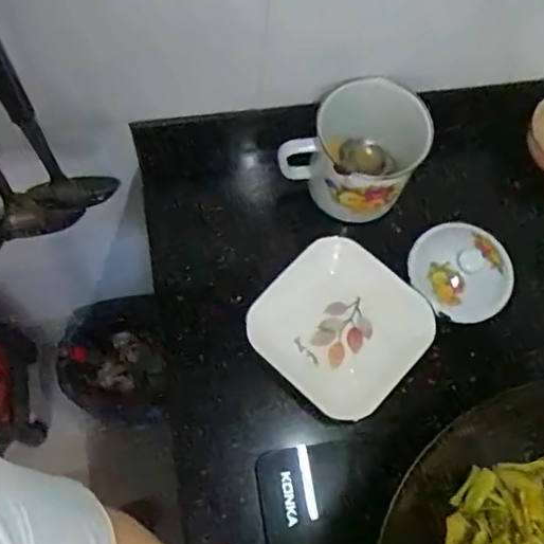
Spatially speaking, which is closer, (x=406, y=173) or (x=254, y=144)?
(x=406, y=173)

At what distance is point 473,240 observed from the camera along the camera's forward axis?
70.9 centimetres

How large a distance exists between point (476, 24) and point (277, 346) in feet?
1.329

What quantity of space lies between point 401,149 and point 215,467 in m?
0.452

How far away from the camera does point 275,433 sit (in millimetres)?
656

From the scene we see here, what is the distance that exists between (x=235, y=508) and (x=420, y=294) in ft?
1.037

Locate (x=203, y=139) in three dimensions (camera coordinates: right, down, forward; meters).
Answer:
(-0.083, -0.159, 0.742)

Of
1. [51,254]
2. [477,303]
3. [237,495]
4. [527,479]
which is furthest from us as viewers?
[51,254]

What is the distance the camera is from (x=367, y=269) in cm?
70.9

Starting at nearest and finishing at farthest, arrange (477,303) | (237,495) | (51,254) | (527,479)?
(527,479) → (237,495) → (477,303) → (51,254)

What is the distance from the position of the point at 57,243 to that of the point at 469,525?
0.659 meters

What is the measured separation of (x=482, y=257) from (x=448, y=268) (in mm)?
38

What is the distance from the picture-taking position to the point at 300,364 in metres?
0.681

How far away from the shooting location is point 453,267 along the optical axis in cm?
70.4

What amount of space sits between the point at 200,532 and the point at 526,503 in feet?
1.057

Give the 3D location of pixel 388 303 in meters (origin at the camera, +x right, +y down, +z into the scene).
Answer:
(0.134, 0.037, 0.701)

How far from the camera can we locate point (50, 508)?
14.04 inches

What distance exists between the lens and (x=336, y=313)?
27.78 inches

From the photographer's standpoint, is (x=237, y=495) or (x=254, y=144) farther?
(x=254, y=144)

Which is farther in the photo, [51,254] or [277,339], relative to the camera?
[51,254]

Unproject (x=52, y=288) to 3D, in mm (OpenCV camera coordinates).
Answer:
(-350, 26, 954)

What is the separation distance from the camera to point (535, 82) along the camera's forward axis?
77.1cm

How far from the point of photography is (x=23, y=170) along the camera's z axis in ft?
2.390
